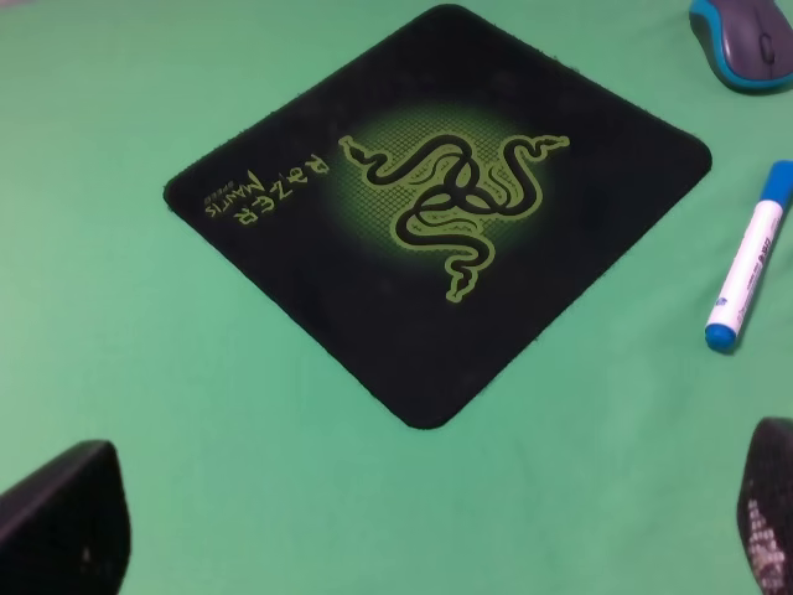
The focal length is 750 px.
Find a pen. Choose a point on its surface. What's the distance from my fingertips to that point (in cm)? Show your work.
Where the fingertips would meet: at (424, 485), depth ≈ 12.4 cm
Pen: at (747, 257), depth ≈ 43.0 cm
Ahead = object depth − fingertip depth = 43.0 − 12.4 = 30.6 cm
Right of the fingertips ≈ 19.2 cm
Down from the fingertips ≈ -5.6 cm
Distance = √(ahead² + right² + down²) = √(30.6² + 19.2² + (-5.6)²) = 36.6 cm
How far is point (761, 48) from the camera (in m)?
0.51
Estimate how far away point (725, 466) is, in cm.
37.5
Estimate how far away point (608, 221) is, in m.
0.46
